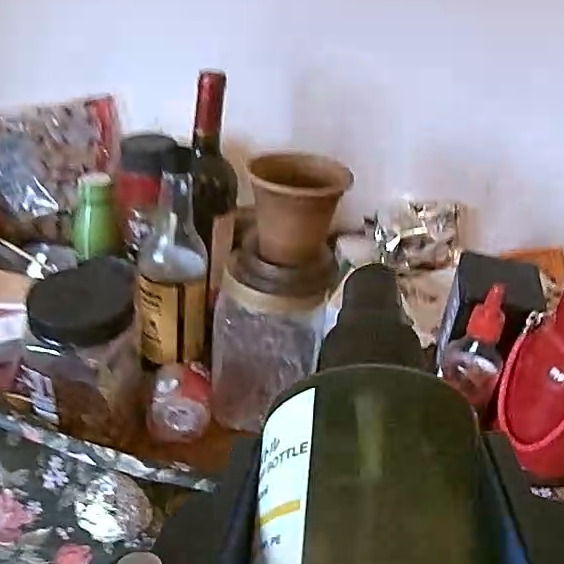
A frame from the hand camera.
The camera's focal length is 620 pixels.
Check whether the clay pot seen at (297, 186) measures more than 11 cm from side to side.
No
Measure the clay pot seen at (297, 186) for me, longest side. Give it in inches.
I'd put the clay pot seen at (297, 186) at 3.6 in.
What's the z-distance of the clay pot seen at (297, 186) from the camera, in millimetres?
Its depth is about 488 mm.
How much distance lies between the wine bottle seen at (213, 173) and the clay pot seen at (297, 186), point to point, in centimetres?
Just about 11.8 cm.
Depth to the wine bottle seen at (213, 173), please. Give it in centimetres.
It's 56.0 cm away.
